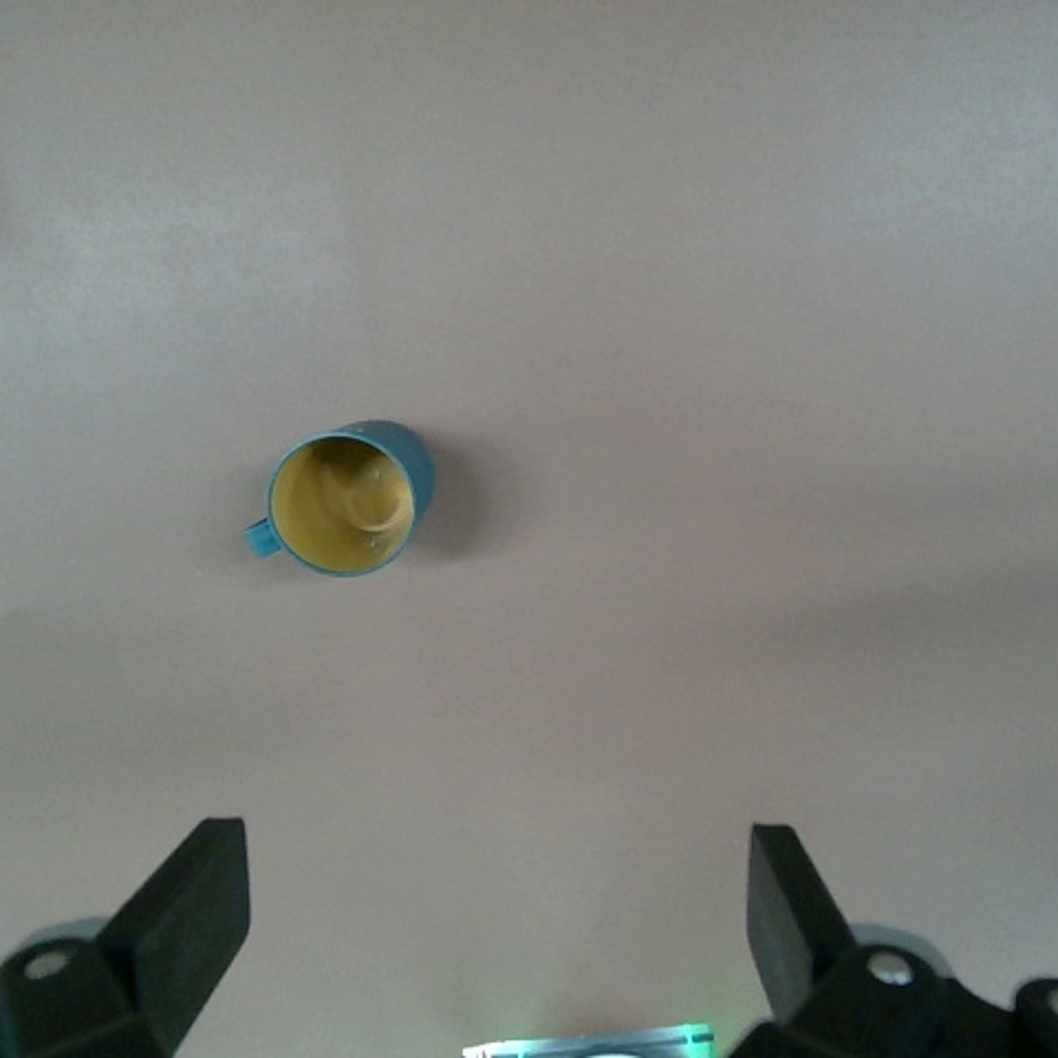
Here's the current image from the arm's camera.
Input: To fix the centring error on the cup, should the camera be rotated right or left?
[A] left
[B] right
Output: A
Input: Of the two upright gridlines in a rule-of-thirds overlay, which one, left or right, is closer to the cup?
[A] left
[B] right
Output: A
